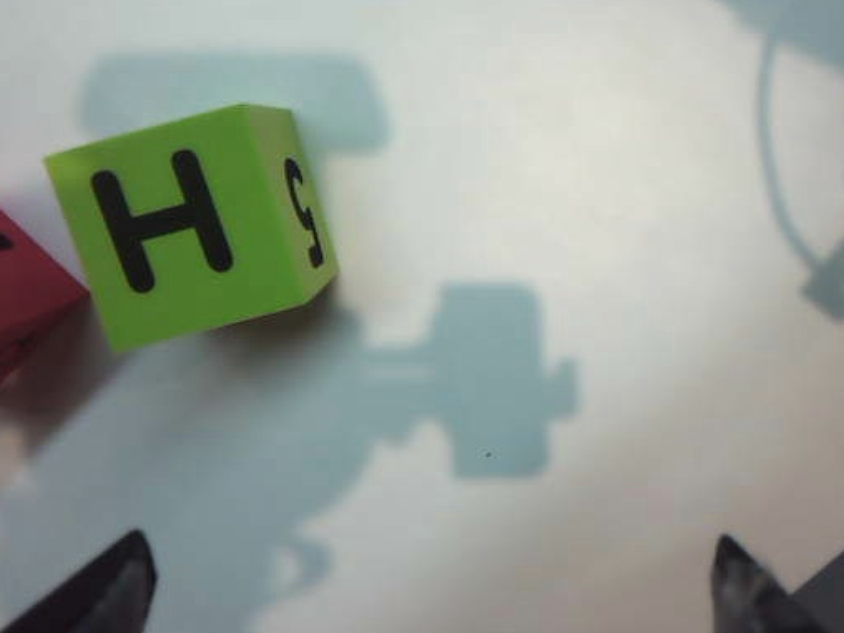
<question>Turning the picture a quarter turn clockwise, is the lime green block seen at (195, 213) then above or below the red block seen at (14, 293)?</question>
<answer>below</answer>
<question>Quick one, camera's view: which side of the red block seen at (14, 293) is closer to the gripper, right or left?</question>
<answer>right</answer>
